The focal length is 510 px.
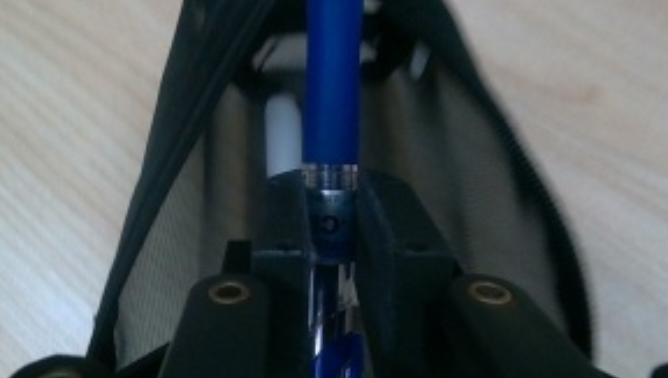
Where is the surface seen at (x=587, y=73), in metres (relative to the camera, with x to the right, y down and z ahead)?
(0.090, -0.041, 0.190)

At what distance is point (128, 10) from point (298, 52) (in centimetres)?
7.6

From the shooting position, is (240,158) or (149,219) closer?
(149,219)

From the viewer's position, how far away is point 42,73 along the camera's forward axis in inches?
7.47

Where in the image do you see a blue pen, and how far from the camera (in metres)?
[330, 89], 0.104 metres

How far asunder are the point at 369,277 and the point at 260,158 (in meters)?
0.101

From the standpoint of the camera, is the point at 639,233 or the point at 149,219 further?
the point at 639,233

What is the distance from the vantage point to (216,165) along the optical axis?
176 mm

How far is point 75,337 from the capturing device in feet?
0.528

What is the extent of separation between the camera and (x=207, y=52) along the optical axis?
115mm

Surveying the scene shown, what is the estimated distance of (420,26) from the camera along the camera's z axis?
4.80 inches

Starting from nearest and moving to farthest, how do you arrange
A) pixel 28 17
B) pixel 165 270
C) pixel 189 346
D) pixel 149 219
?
1. pixel 189 346
2. pixel 149 219
3. pixel 165 270
4. pixel 28 17

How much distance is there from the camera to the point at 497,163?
0.172 metres

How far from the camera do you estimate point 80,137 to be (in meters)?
0.182

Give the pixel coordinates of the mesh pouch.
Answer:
(509, 182)

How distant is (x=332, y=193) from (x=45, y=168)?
0.134 m

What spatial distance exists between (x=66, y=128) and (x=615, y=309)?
0.655 feet

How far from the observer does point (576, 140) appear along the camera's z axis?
0.183m

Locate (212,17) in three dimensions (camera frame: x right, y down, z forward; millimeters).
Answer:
(-30, -42, 121)
